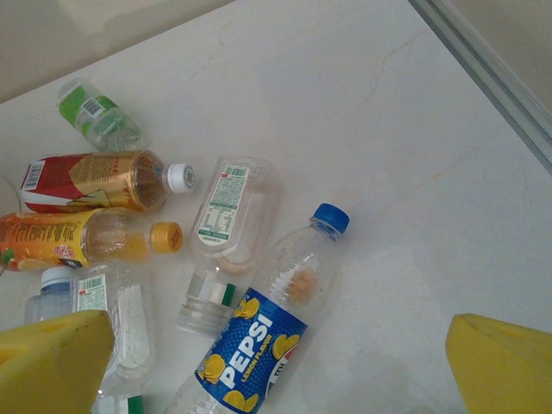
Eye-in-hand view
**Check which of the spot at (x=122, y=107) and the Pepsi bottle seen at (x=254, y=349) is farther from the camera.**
The spot at (x=122, y=107).

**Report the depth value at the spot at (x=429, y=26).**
About 41.0 centimetres.

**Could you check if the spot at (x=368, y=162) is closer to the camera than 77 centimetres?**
Yes.

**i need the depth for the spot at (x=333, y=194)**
About 33.9 centimetres.

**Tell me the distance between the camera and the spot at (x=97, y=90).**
About 41.6 centimetres.

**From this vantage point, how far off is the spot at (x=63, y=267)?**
About 33.5 centimetres.

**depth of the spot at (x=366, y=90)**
About 38.1 centimetres.

